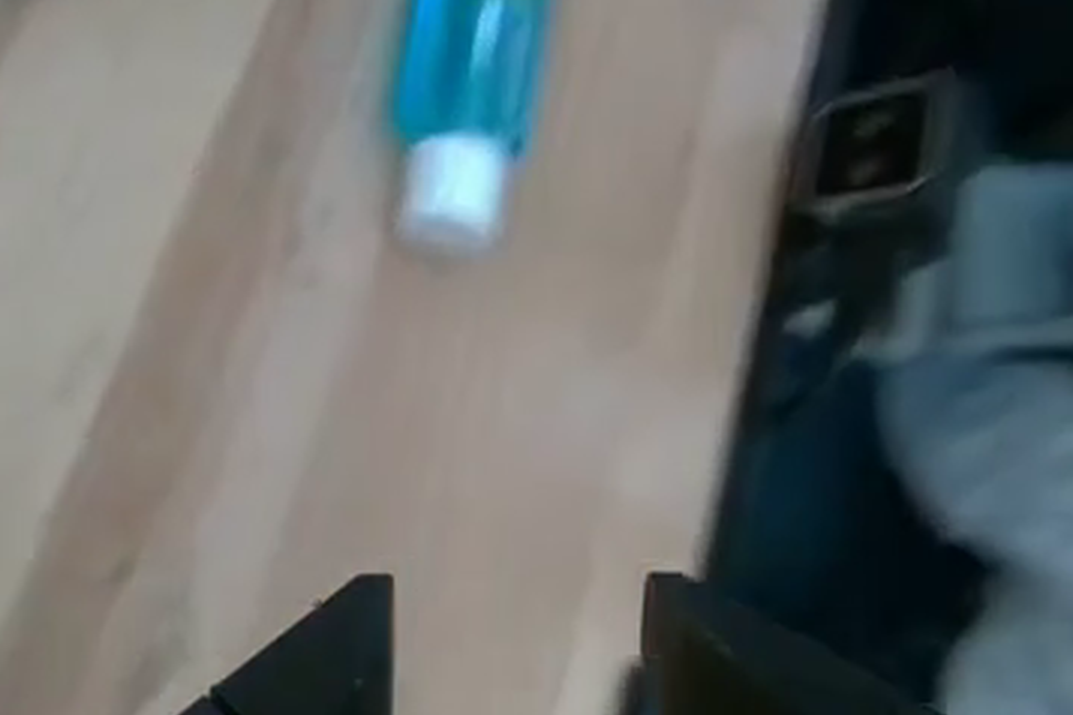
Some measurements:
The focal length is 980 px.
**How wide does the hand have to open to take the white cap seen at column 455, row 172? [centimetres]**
2.2

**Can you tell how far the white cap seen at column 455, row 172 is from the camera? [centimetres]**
22.1

